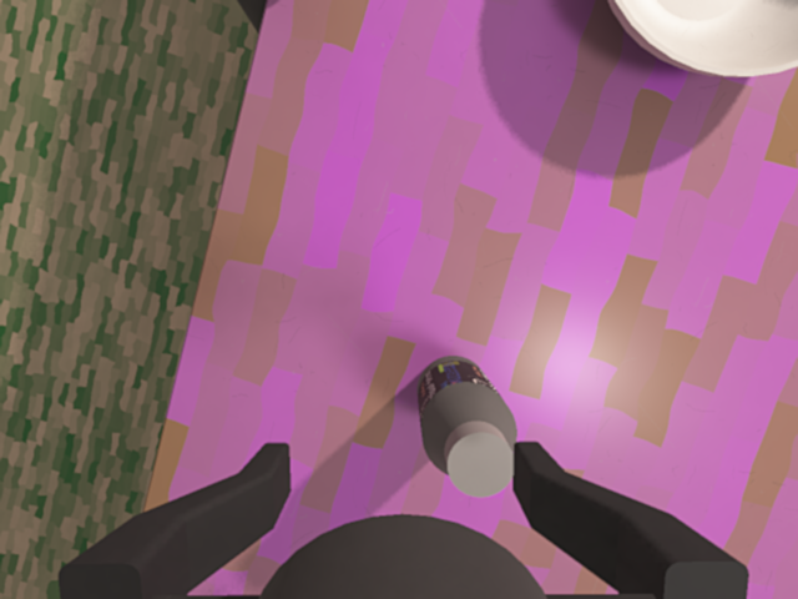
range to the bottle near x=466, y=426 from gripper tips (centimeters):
5
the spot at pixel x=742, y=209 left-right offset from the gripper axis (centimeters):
23 to the right
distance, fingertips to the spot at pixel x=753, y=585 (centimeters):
33
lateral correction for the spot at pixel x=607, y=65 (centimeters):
13 to the right
